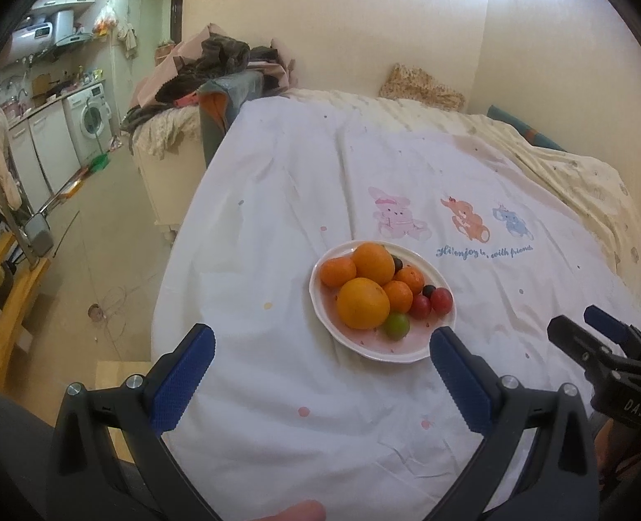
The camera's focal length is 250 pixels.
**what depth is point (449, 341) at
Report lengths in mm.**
Maybe 90 millimetres.

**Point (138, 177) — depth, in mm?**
1386 millimetres or so.

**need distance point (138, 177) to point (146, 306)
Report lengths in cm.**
Just about 114.6 centimetres.

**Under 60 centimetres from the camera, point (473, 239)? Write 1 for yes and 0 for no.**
1

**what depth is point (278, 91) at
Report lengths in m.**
That's 0.843 metres.

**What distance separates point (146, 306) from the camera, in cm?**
79.3 centimetres.

